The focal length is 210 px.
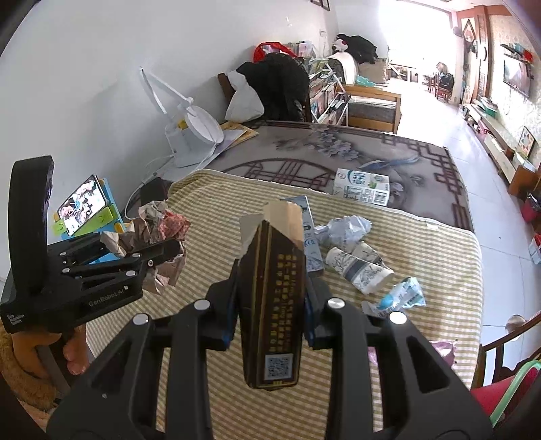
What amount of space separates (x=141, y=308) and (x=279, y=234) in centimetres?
34.9

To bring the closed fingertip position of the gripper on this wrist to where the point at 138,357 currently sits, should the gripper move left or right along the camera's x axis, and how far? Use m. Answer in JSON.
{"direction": "left", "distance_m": 0.044}

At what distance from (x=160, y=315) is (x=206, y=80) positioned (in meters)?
0.814

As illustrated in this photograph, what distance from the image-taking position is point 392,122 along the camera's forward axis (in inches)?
61.83

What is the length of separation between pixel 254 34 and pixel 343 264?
1195 mm

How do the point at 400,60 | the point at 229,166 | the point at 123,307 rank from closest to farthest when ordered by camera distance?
the point at 123,307 → the point at 229,166 → the point at 400,60

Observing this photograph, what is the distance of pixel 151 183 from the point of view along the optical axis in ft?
1.862

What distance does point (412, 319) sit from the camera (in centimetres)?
21.1

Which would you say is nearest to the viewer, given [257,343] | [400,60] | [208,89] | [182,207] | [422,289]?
[257,343]

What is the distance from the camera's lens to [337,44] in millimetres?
2108

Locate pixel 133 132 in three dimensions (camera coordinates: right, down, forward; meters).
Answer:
(-0.410, -0.241, 0.499)

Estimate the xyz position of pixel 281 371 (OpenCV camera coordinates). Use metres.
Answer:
(0.006, 0.075, 0.077)

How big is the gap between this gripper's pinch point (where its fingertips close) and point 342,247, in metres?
0.182

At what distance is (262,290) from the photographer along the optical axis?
0.085m

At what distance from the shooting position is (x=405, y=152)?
18.49 inches

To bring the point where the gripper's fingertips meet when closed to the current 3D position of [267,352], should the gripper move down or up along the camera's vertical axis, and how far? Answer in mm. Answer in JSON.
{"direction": "down", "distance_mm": 27}

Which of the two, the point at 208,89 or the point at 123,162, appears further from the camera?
the point at 208,89

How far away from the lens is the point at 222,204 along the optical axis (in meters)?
0.446

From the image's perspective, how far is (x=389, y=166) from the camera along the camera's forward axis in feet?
1.449

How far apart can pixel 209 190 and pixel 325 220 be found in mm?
284

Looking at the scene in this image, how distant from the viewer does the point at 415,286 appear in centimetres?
21.2

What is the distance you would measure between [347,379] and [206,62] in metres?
0.933

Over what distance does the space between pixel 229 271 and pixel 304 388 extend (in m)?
0.217

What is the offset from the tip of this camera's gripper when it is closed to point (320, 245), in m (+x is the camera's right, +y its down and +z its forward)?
(0.073, 0.011, 0.160)

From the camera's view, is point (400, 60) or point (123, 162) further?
point (400, 60)

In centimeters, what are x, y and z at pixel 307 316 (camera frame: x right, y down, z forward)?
(1.7, 4.4, 7.9)

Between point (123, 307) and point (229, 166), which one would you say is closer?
point (123, 307)
